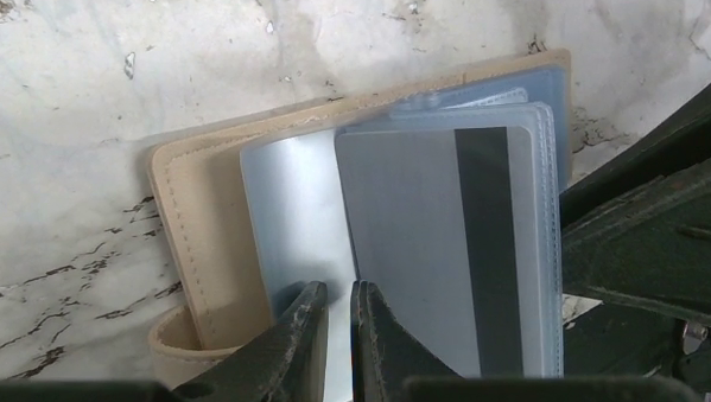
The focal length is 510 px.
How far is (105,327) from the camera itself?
12.4 centimetres

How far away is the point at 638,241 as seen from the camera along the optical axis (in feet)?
0.408

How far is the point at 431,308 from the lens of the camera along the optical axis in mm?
136

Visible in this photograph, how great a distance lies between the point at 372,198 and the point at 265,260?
1.26 inches

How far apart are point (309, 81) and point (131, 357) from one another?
0.282 ft

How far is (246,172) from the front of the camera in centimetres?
12.5

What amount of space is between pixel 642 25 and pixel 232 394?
23.7 centimetres

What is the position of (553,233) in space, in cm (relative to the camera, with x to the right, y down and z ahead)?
(4.5, 0.7, 11.4)

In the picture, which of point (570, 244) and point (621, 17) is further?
point (621, 17)

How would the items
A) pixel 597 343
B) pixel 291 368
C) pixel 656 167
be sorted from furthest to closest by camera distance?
pixel 597 343 > pixel 656 167 > pixel 291 368

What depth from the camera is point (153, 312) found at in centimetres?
13.0

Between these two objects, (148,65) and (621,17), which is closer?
(148,65)

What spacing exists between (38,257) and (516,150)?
0.350ft

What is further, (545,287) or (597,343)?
(597,343)

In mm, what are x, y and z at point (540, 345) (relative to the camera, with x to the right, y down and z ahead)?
(44, 34, 119)

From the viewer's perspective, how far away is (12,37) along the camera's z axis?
0.348 ft

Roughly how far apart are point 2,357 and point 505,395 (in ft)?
0.398

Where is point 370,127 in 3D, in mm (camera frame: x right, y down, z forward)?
(4, -19, 137)

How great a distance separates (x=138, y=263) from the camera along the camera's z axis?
126 mm

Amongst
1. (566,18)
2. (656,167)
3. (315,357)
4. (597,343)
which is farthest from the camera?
(597,343)

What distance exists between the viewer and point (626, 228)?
124 millimetres

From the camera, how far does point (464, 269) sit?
0.410 ft

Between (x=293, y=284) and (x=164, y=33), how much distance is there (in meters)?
0.069
